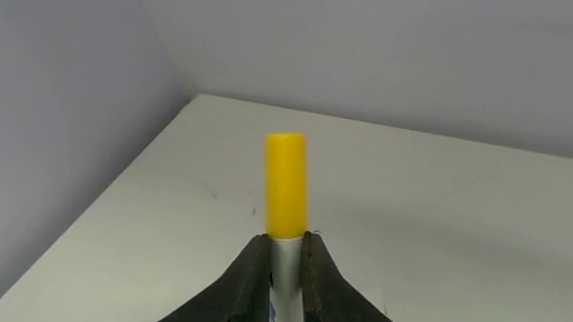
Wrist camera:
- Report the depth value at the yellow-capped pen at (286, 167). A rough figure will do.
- 14 cm
